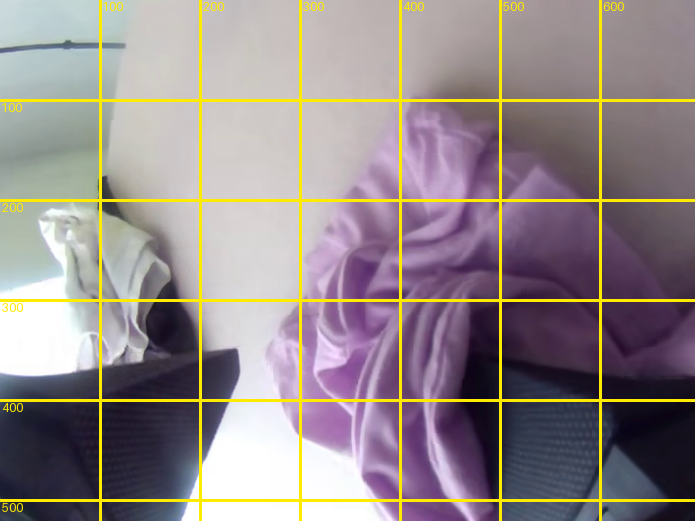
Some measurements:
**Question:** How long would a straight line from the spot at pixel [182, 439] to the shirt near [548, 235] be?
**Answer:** 0.112 metres

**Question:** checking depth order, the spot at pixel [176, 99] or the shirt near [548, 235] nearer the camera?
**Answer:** the shirt near [548, 235]

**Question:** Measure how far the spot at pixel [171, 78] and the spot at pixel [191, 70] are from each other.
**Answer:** 0.037 metres

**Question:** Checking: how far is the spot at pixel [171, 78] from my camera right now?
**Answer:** 0.245 metres

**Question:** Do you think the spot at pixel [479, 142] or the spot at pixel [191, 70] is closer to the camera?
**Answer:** the spot at pixel [479, 142]

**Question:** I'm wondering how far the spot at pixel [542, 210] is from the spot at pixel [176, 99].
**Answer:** 0.278 metres

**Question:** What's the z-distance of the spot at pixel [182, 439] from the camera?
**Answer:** 0.070 metres

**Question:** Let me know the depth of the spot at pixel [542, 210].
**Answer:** 0.088 metres

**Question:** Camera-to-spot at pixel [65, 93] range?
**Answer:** 0.899 metres

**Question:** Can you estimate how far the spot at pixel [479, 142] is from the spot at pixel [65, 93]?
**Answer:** 1.515 metres

